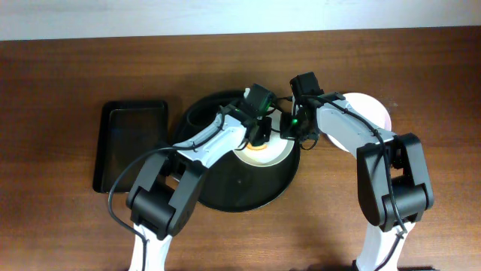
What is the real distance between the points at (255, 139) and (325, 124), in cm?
24.0
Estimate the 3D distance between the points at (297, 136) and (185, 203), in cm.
43.5
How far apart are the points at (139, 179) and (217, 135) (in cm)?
15.5
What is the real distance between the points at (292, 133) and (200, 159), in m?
0.38
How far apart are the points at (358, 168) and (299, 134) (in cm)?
33.0
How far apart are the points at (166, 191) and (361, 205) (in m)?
0.31
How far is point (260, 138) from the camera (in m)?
0.87
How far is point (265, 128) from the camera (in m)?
0.87
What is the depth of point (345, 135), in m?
0.60
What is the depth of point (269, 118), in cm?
86.8
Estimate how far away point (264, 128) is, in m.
0.87
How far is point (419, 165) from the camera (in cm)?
50.9
